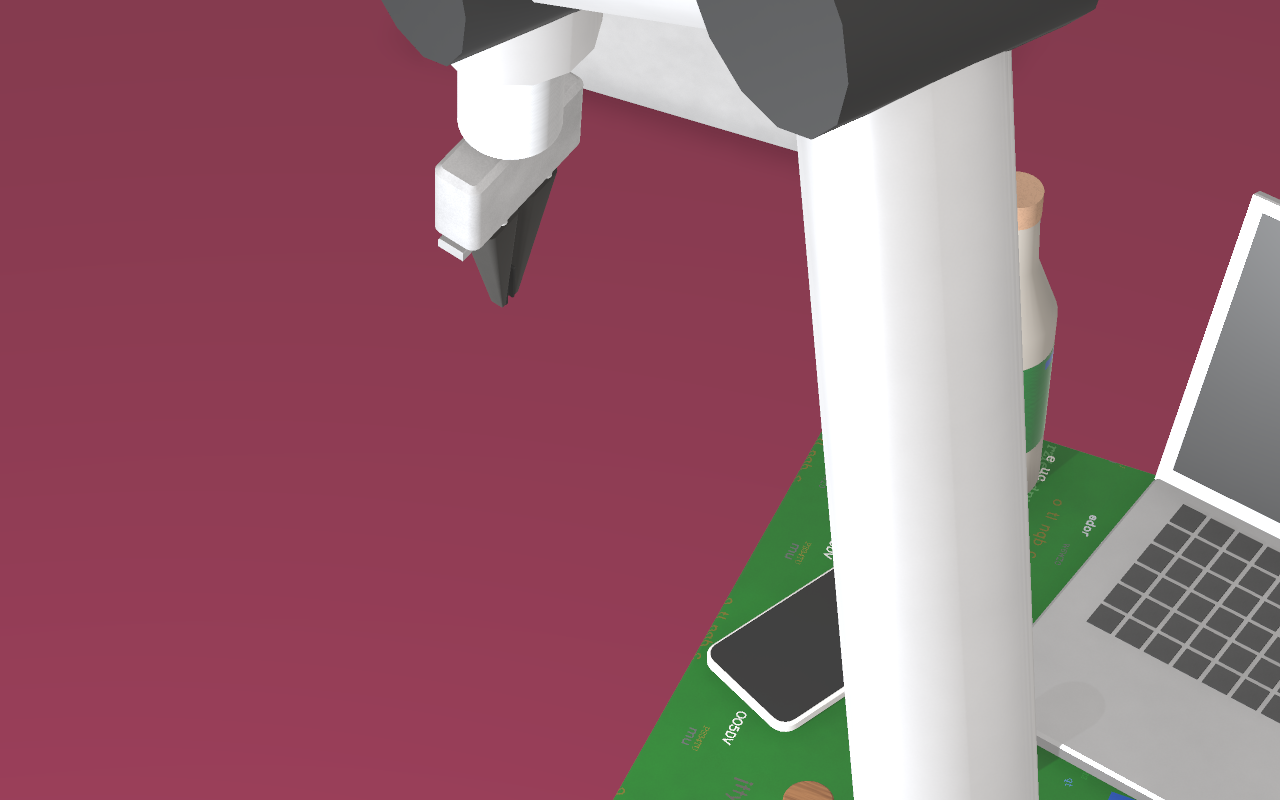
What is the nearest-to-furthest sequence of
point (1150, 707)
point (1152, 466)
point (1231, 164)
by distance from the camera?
point (1150, 707) < point (1152, 466) < point (1231, 164)

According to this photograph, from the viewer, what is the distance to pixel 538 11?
130.5 cm

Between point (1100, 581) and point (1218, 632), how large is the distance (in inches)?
2.96

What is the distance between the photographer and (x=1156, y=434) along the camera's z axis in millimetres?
2864

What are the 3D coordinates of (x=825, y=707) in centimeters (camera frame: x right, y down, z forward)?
(10.6, 17.5, 185.5)

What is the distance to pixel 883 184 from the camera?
1109mm

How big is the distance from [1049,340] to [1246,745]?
10.09 inches

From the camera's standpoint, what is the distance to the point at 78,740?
8.684 ft

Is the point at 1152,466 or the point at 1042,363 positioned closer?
the point at 1042,363

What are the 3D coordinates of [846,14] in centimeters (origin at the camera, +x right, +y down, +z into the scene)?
(6.5, -12.2, 103.2)

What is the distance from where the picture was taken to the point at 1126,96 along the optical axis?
317.1cm

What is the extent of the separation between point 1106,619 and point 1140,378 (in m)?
1.052

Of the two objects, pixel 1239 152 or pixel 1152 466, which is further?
pixel 1239 152

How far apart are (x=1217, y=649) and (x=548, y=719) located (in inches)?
35.19

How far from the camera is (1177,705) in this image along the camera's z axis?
72.51 inches

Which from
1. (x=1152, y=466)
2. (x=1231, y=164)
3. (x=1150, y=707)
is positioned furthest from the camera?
(x=1231, y=164)

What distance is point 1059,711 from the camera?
1.840 m

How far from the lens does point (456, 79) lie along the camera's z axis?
3200mm

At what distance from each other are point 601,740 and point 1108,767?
88.1 cm

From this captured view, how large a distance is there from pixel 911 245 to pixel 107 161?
2.096 m

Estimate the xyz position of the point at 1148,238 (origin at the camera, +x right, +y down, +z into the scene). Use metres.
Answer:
(0.474, -0.150, 3.034)

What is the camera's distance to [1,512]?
9.244ft

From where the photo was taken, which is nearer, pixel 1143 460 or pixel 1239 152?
pixel 1143 460
